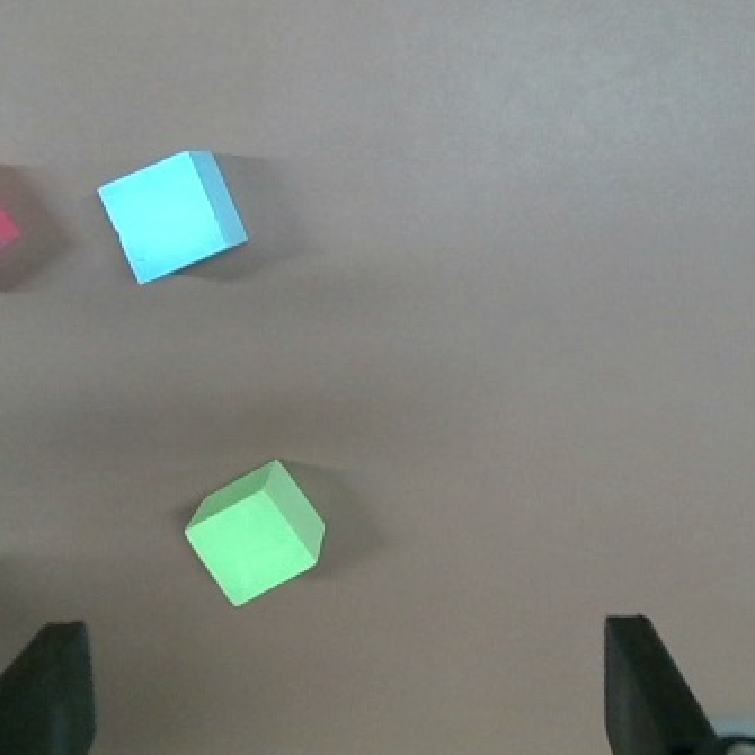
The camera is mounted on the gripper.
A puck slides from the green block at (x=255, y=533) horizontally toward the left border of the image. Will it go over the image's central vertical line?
no
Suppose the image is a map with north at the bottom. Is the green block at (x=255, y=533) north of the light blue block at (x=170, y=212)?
yes
